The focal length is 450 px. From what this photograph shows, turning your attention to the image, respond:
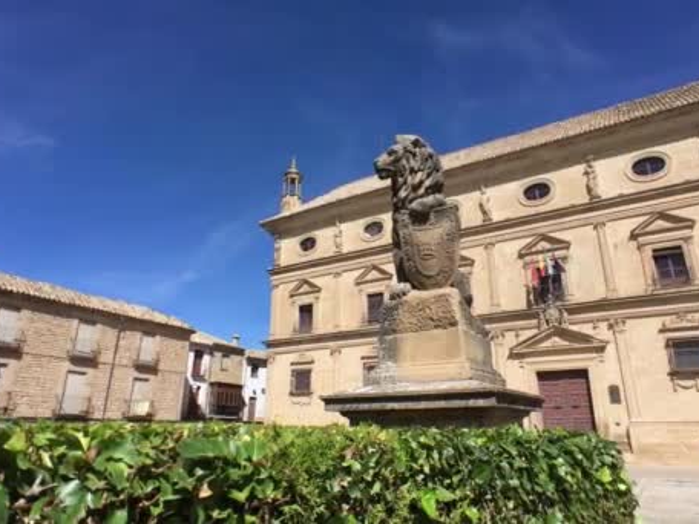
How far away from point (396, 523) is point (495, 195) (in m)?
19.9

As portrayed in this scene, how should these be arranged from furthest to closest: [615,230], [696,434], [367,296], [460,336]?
[367,296] > [615,230] > [696,434] > [460,336]

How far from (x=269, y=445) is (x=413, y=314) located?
3123 mm

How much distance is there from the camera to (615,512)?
333cm

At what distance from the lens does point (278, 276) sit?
25.9 meters

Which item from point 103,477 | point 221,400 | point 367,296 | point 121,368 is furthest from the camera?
point 221,400

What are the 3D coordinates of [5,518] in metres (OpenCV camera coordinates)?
(-0.95, 0.71, 1.31)

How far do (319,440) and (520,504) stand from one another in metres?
1.27

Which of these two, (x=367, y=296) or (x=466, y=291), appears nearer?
(x=466, y=291)

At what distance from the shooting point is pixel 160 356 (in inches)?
1200

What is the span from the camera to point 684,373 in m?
14.3

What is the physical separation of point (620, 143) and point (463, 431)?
19.4 metres

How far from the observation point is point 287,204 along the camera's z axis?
2915 cm

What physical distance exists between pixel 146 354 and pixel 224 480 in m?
31.1

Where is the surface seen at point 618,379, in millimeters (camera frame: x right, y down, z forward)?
(9498, 4132, 15459)

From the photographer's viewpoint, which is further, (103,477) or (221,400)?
(221,400)

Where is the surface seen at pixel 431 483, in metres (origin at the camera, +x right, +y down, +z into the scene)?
(0.41, 1.11, 2.24)

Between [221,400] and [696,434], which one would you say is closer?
[696,434]

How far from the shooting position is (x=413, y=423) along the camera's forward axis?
408cm

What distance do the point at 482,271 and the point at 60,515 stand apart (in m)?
19.4

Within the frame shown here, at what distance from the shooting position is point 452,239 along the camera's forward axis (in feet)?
16.7

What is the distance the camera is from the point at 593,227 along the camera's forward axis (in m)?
17.5

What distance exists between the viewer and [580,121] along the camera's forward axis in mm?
22457
